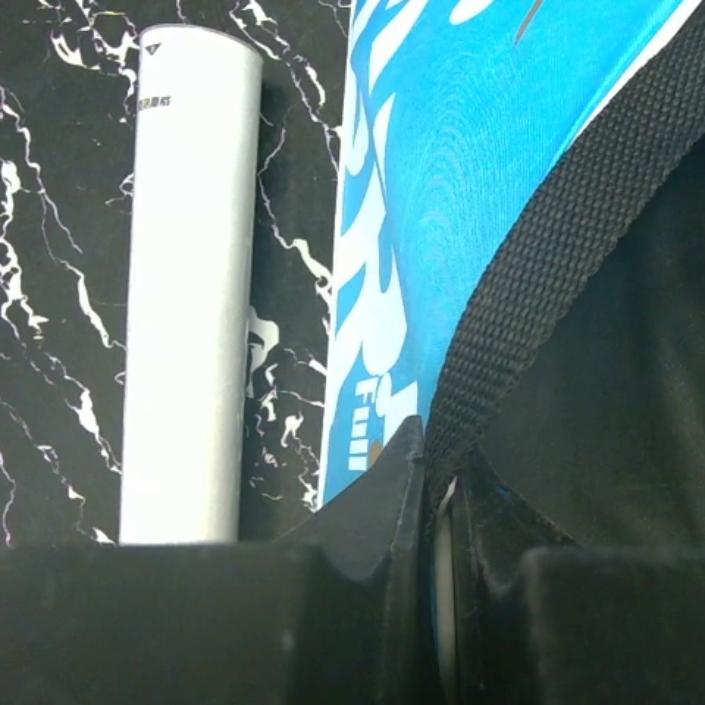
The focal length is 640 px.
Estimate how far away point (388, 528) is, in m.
0.08
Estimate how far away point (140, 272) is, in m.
0.34
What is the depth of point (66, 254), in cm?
40.9
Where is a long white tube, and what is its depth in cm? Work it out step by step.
Position in the image: (188, 278)
Edge pixels: (128, 283), (248, 289)
Size in pixels = √((248 − 128)² + (289 − 283)²) = 120 px
Real size ≈ 6.3 cm
Depth = focal length × real size ÷ size in pixels = 640 × 6.3 ÷ 120 = 33.6 cm
